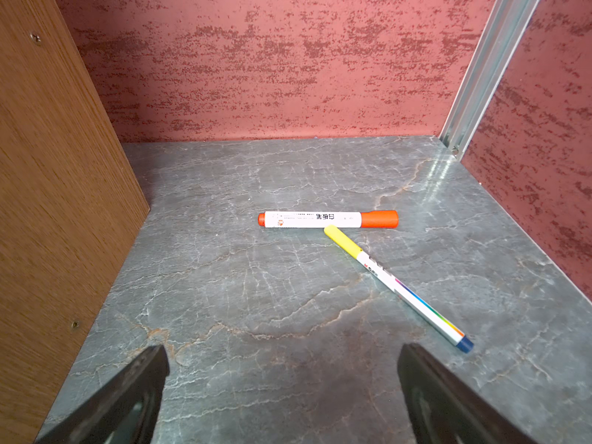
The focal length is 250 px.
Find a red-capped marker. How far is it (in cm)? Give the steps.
Location: (328, 220)
Endpoints: (258, 219), (399, 219)
Apparent span = 399 - 258 = 141 px
True span: about 14.5 cm
Distance from the camera = focal length * true span / apparent span = 250 * 14.5 / 141 = 25.7 cm
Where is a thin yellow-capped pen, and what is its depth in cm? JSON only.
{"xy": [390, 277], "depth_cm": 21.3}
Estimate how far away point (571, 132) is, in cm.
27.1
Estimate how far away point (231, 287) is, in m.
0.222
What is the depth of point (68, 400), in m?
0.166
